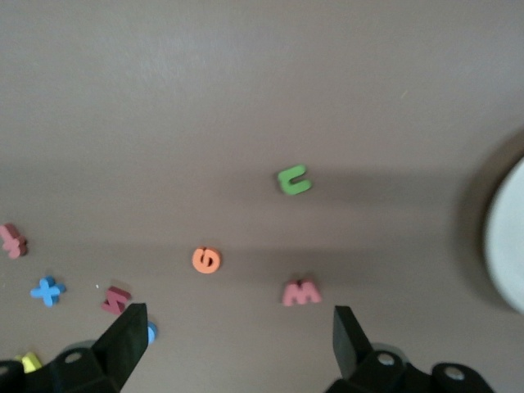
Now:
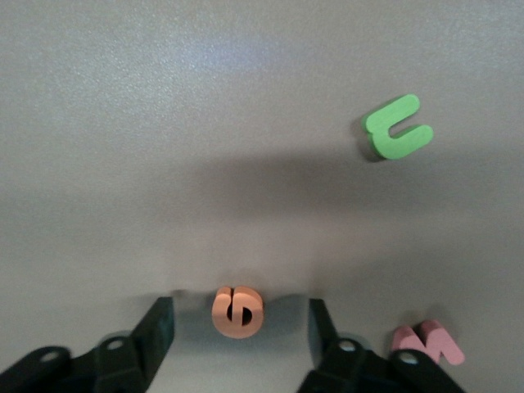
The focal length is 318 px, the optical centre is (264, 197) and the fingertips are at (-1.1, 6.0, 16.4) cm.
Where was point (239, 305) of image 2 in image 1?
[208, 256]
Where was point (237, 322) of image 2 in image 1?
[205, 264]
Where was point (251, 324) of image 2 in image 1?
[213, 266]
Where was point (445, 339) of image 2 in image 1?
[312, 288]
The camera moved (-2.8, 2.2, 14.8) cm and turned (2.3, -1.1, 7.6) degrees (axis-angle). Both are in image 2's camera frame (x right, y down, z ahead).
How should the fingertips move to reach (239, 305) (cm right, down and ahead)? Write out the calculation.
In image 1: (208, 256)
Lens distortion: small
With the camera's turn undone = (208, 256) rotated by (-2.3, 1.1, -7.6) degrees = (223, 276)
Parallax in y = 276 - 305 = -29 px
Pixels from centre = 276 - 197 = 79 px
Depth = (focal length × move down - pixels from centre × move ahead) / parallax = (318 × 2.2 - 79 × 14.8) / (-29) = (699.6 - 1169.2) / (-29) = -469.6 / (-29) = 16.2 cm
Right of the camera = (x - centre x) × depth / focal length = (239 - 264) × 16.2 / 318 = -1.3 cm
Down from the camera = (y - centre y) × depth / focal length = (305 - 197) × 16.2 / 318 = 5.5 cm
From the fingertips = (right, down, depth) - fingertips = (-1.3, 5.5, 16.2) - (-1.1, 6.0, 16.4) = (-0.2, -0.5, -0.2) cm
Between the fingers? yes
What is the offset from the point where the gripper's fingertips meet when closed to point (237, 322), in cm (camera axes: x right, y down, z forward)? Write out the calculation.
In image 1: (205, 264)
Lens distortion: small
With the camera's turn undone = (205, 264) rotated by (-2.3, 1.1, -7.6) degrees = (221, 284)
Parallax in y = 284 - 322 = -38 px
Pixels from centre = 284 - 197 = 87 px
Depth = (focal length × move down - pixels from centre × move ahead) / parallax = (318 × 2.2 - 87 × 14.8) / (-38) = (699.6 - 1287.6) / (-38) = -588 / (-38) = 15.5 cm
Right of the camera = (x - centre x) × depth / focal length = (237 - 264) × 15.5 / 318 = -1.3 cm
Down from the camera = (y - centre y) × depth / focal length = (322 - 197) × 15.5 / 318 = 6.1 cm
From the fingertips = (right, down, depth) - fingertips = (-1.3, 6.1, 15.5) - (-1.1, 6.0, 16.4) = (-0.2, 0.1, -0.9) cm
Between the fingers? yes
